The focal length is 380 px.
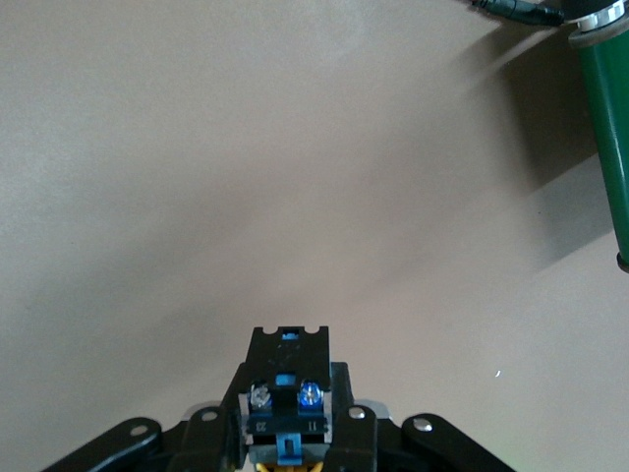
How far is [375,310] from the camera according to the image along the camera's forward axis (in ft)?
0.973

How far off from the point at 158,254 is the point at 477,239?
0.229 metres

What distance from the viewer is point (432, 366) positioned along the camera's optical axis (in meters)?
0.330

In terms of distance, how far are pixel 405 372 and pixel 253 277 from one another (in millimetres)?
160

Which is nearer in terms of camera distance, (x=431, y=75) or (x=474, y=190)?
(x=431, y=75)

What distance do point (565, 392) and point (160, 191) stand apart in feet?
1.364

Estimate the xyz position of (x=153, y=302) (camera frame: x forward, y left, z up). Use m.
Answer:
(0.260, 0.112, -0.042)

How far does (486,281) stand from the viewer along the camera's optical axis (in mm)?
306

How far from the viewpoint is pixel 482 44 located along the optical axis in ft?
0.772

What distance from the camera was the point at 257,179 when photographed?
24.2 cm

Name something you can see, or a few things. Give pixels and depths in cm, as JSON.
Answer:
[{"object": "button", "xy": [285, 417], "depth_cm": 11.2}]

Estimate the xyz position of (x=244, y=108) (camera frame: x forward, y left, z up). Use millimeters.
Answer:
(225, 43, 78)

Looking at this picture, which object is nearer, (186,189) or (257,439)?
(257,439)

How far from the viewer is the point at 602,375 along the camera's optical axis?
1.241 feet

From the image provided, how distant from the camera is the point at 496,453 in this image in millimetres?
394

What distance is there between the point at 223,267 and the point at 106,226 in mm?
76

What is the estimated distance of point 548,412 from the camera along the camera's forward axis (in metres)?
0.385

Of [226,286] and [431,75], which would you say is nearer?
[431,75]
